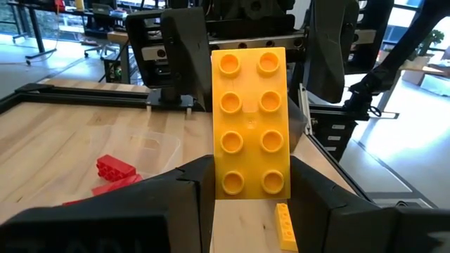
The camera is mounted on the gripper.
- the yellow-orange block @ x=249, y=69 width estimate (cm): 3.1
- depth of the red block @ x=116, y=169 (cm): 34.7
- Euclidean distance the red block @ x=116, y=169 to the yellow-orange block @ x=249, y=69 (cm): 31.8
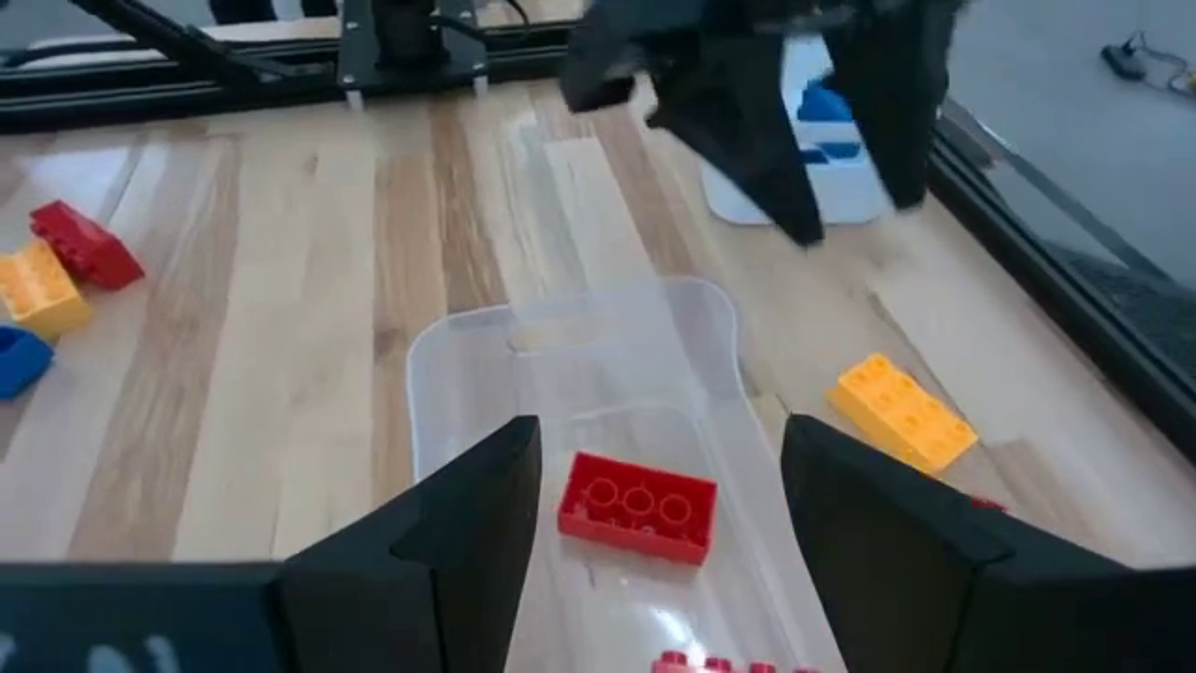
- the red block @ x=638, y=507 width estimate (cm): 3.6
- depth of the yellow block @ x=907, y=421 (cm): 30.2
- Euclidean distance the red block @ x=638, y=507 to the yellow block @ x=907, y=421 (cm): 14.3
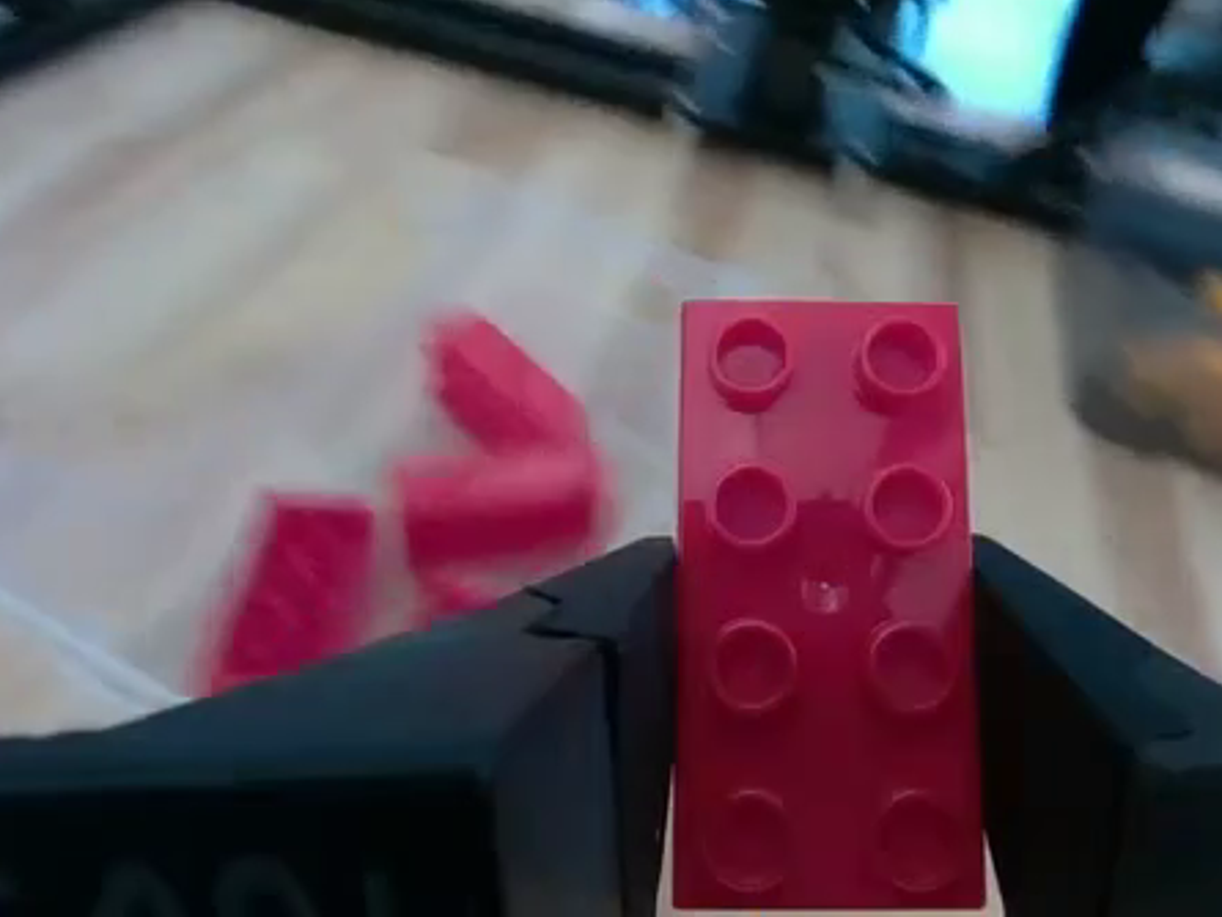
- the small red studded plastic brick @ x=506, y=399 width estimate (cm): 3.5
- depth of the small red studded plastic brick @ x=506, y=399 (cm): 29.8
- Euclidean distance the small red studded plastic brick @ x=506, y=399 to the red block @ x=830, y=742 (cm): 22.8
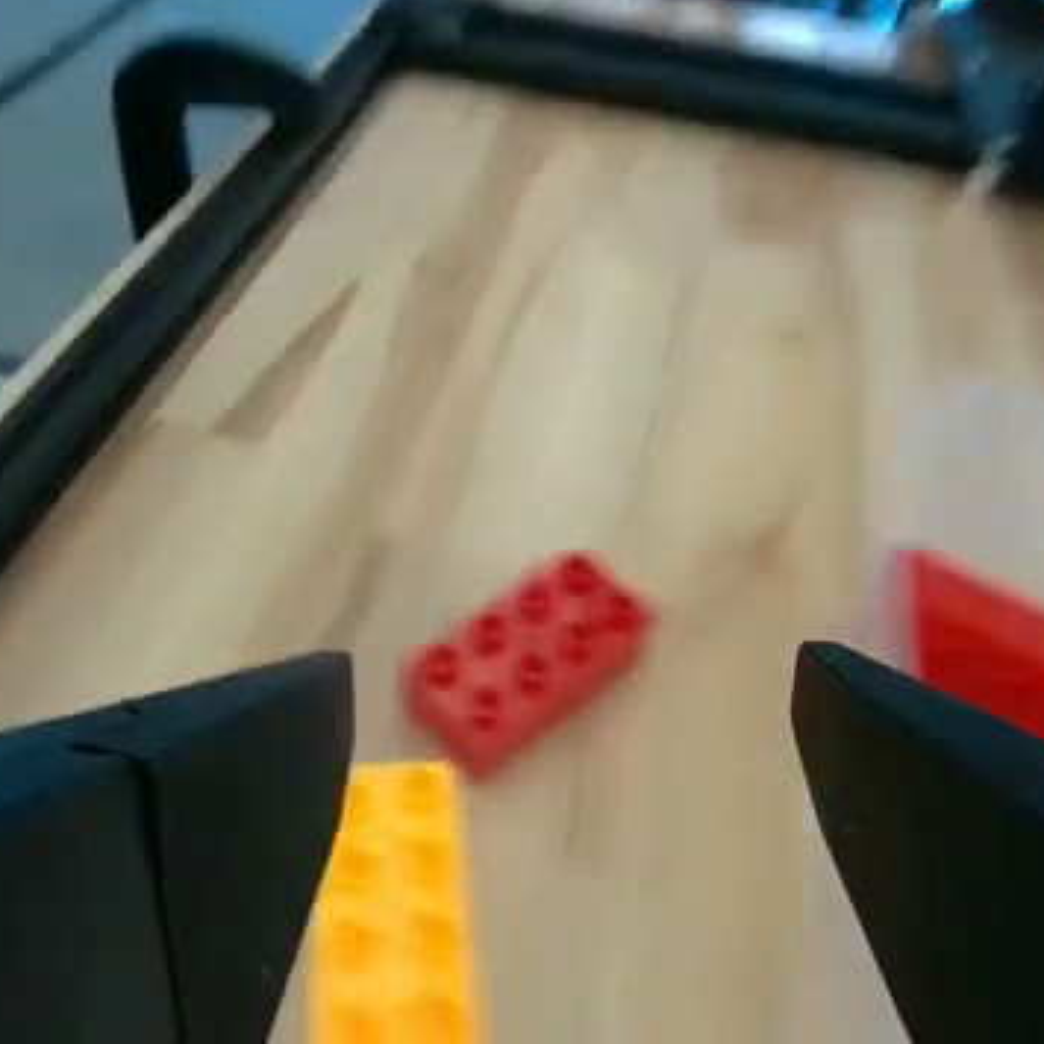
- depth of the red block @ x=527, y=660 (cm): 24.2
- Euclidean distance the red block @ x=527, y=660 to the yellow-orange block @ x=392, y=969 (cm): 8.1
